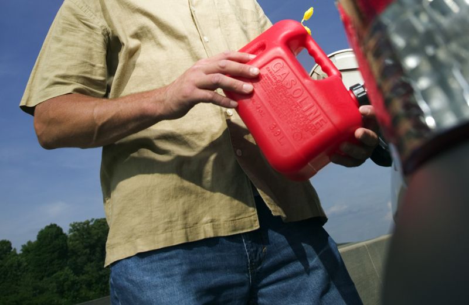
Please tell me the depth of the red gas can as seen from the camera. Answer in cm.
About 104.4 centimeters.
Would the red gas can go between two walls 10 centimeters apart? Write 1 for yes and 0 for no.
0
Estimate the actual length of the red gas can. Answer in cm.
About 25.0 centimeters.
